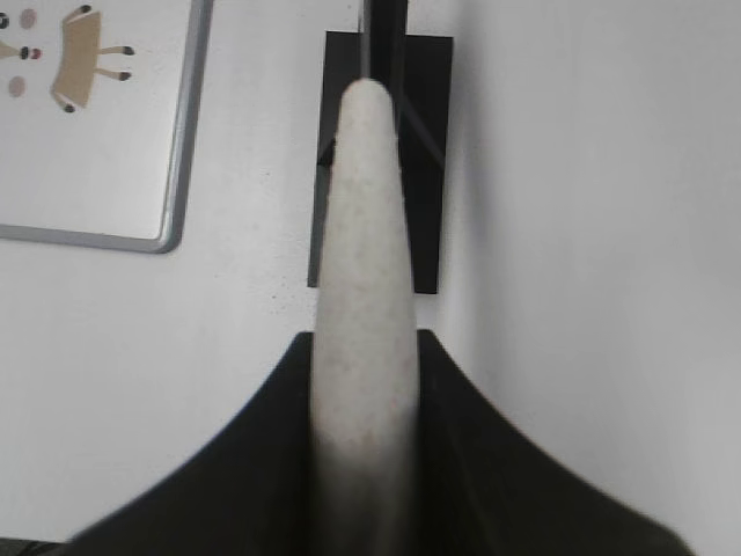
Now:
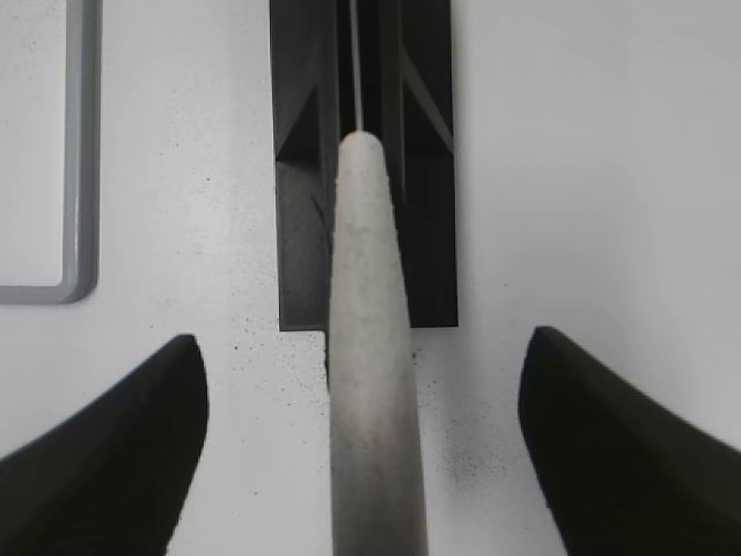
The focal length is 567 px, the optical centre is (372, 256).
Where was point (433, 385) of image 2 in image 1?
hidden
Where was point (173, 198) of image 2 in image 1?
[241, 185]
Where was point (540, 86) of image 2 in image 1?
[511, 129]
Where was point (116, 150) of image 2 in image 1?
[205, 148]
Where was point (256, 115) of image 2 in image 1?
[306, 132]
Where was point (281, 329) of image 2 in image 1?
[308, 285]
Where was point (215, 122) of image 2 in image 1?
[277, 134]
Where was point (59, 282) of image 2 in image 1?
[156, 236]
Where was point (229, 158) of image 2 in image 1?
[284, 160]
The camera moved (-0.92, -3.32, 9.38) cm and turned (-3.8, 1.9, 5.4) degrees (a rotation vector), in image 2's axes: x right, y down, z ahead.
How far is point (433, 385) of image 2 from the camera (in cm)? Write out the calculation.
Match in image 1: hidden, so can't triangulate
Depth by eye ≈ 25.6 cm
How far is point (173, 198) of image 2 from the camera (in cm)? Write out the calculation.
Match in image 1: (241, 185)
Lens distortion: small
With the camera's turn undone = (241, 185) rotated by (3.8, -1.9, -5.4) degrees = (212, 160)
Disparity in x = 212 − 173 = 39 px
Pixels from centre = 212 − 372 = -160 px
Depth = (focal length × move right − pixels from centre × move ahead) ÷ disparity = (567 × (-0.92) − (-160) × 9.38) ÷ 39 = (-521.64 − (-1500.8)) ÷ 39 = 979.16 ÷ 39 = 25.1 cm
